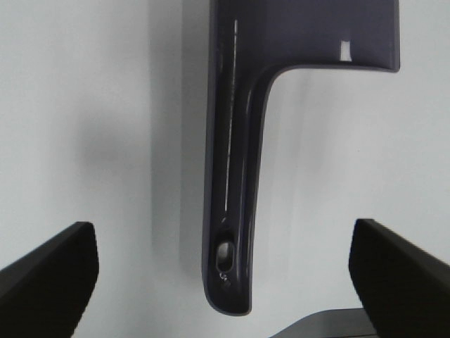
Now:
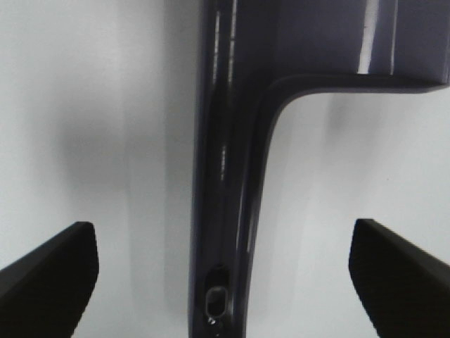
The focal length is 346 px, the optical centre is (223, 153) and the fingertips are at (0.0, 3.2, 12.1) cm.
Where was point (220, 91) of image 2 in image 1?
[226, 75]
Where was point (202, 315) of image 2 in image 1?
[213, 270]
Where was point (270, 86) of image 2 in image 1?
[262, 71]
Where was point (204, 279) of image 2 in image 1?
[213, 237]
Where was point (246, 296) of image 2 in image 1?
[249, 254]
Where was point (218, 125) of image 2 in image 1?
[224, 104]
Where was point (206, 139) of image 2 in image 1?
[213, 115]
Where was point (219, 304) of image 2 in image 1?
[227, 260]
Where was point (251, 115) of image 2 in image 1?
[249, 96]
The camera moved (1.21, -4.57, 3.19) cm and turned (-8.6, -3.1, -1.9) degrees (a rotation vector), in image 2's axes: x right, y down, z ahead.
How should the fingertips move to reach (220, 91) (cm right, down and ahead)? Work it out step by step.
Same point in image 1: (226, 75)
Lens distortion: small
Without the rotation = (226, 75) rotated by (8.6, 3.1, 1.9) degrees = (249, 18)
Disparity in y = 18 - 91 = -73 px
Pixels from centre = 18 - 153 = -135 px
Depth = (focal length · move down - pixels from centre · move ahead) / disparity = (346 · (-4.57) - (-135) · 3.19) / (-73) = (-1581.22 - (-430.65)) / (-73) = -1150.57 / (-73) = 15.8 cm
Right of the camera = (x - centre x) · depth / focal length = (220 - 223) · 15.8 / 346 = -0.1 cm
Down from the camera = (y - centre y) · depth / focal length = (91 - 153) · 15.8 / 346 = -2.8 cm
Offset = (right, down, depth) - fingertips = (-0.1, -2.8, 15.8) - (0.0, 3.2, 12.1) = (-0.1, -6.0, 3.7) cm
If I closed now, would that point be between the fingertips? no
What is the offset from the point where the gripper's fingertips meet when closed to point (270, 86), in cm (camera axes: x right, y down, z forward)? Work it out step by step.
Same point in image 1: (262, 71)
Lens distortion: small
Without the rotation = (262, 71) rotated by (8.6, 3.1, 1.9) degrees = (287, 15)
Disparity in y = 15 - 86 = -71 px
Pixels from centre = 15 - 153 = -138 px
Depth = (focal length · move down - pixels from centre · move ahead) / disparity = (346 · (-4.57) - (-138) · 3.19) / (-71) = (-1581.22 - (-440.22)) / (-71) = -1141 / (-71) = 16.1 cm
Right of the camera = (x - centre x) · depth / focal length = (270 - 223) · 16.1 / 346 = 2.2 cm
Down from the camera = (y - centre y) · depth / focal length = (86 - 153) · 16.1 / 346 = -3.1 cm
Offset = (right, down, depth) - fingertips = (2.2, -3.1, 16.1) - (0.0, 3.2, 12.1) = (2.2, -6.3, 4.0) cm
If I closed now, would that point be between the fingertips? no
